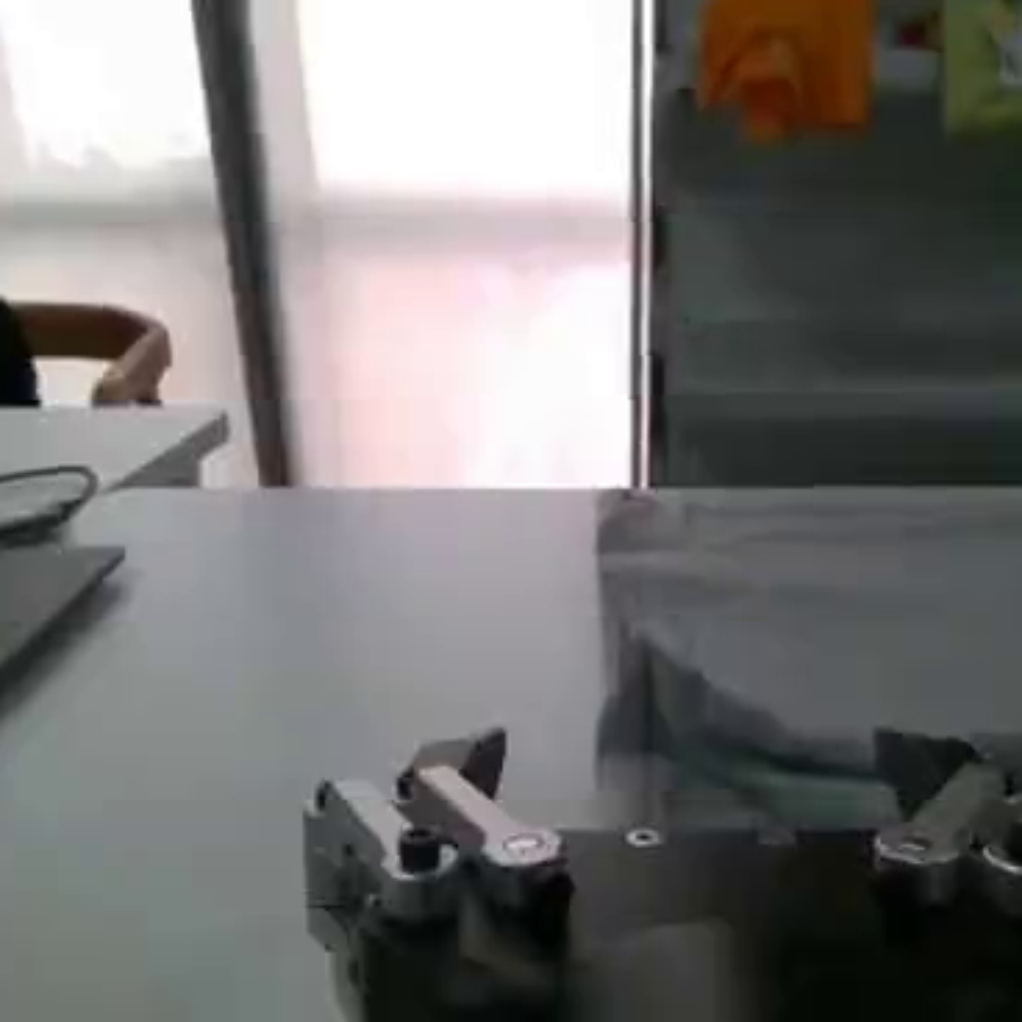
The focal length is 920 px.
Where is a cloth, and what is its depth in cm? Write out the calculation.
Pixel: (787, 48)
Edge pixels: (701, 70), (870, 70)
Apparent size = 870 - 701 = 169 px
Physical size ~ 17.9 cm
Depth = focal length * physical size / apparent size = 920 * 17.9 / 169 = 97.4 cm
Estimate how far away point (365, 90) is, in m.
1.516
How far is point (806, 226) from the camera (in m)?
1.374
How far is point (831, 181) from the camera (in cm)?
135.2
